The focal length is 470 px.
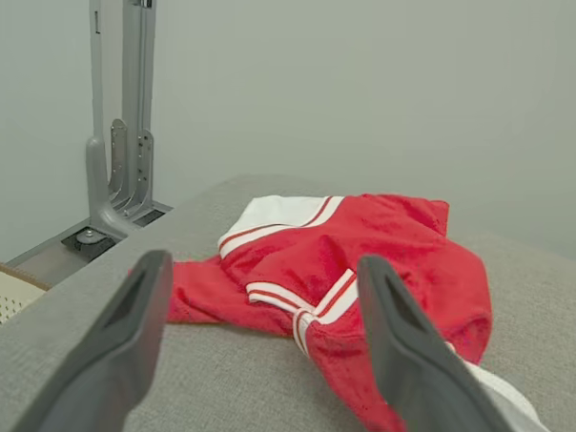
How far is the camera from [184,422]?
0.772 feet

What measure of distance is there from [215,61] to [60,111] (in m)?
0.277

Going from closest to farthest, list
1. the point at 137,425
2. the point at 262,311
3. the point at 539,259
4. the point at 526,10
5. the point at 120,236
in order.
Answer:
the point at 137,425 < the point at 262,311 < the point at 539,259 < the point at 526,10 < the point at 120,236

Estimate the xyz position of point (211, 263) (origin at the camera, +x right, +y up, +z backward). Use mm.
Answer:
(-59, -36, -347)

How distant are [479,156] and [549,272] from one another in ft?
1.116

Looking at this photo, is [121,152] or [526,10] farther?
[121,152]

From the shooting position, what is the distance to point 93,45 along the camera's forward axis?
0.754m

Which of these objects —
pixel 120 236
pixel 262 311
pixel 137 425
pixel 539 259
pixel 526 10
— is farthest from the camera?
pixel 120 236

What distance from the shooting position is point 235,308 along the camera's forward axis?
29.3 centimetres

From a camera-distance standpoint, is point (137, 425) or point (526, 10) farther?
point (526, 10)

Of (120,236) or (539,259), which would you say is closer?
(539,259)

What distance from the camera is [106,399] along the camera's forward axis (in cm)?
6.7

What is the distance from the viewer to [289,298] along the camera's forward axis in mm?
296

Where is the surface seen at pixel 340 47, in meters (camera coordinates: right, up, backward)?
(0.082, 0.265, -0.750)

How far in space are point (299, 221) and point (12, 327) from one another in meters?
0.229

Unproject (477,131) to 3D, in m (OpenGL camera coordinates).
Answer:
(0.285, 0.128, -0.731)

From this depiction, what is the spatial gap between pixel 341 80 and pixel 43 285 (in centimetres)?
55.0

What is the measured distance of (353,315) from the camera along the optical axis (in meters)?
0.277

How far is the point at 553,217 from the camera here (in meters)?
0.740

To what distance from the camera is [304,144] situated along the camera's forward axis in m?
0.829

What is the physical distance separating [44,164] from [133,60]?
25.9 cm

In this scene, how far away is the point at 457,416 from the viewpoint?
0.221ft

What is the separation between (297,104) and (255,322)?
1.899 feet
